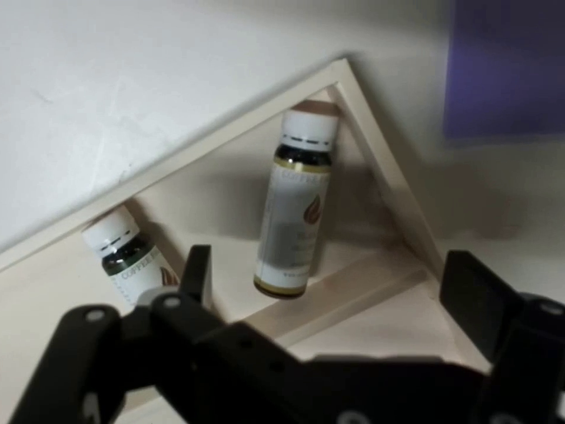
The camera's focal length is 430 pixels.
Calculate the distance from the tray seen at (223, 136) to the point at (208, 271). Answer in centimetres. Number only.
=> 5.5
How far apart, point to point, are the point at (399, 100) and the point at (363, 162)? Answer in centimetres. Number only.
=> 3.0
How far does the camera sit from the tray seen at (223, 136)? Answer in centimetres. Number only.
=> 16.5
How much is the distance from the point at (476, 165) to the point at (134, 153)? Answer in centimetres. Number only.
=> 15.1
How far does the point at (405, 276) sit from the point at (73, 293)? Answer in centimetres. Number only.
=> 15.4
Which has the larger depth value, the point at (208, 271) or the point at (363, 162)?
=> point at (363, 162)
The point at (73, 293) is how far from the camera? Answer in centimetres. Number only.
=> 20.0
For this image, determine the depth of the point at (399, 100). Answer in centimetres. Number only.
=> 18.8
